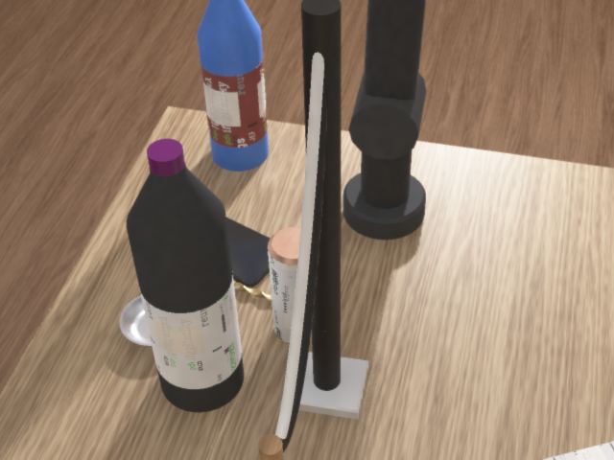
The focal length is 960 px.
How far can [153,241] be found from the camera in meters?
0.816

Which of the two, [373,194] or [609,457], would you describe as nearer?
[609,457]

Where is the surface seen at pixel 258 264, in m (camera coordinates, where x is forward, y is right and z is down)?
(1.116, -0.056, 0.040)

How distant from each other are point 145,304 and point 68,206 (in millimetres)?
1707

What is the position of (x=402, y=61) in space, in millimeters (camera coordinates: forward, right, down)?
(993, 99, -174)

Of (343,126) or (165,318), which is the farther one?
(343,126)

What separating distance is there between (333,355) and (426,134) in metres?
1.835

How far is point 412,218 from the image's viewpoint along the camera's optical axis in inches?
44.69

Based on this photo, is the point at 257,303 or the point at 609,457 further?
the point at 257,303

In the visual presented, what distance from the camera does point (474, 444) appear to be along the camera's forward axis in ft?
3.099

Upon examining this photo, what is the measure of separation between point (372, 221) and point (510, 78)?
1.893m

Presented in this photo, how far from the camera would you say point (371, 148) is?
41.78 inches

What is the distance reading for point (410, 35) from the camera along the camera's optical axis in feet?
3.195

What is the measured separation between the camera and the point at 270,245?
0.962 meters

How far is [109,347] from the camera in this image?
1043mm

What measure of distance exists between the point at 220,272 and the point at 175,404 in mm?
195

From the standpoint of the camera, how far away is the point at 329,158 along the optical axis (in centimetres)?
76.1
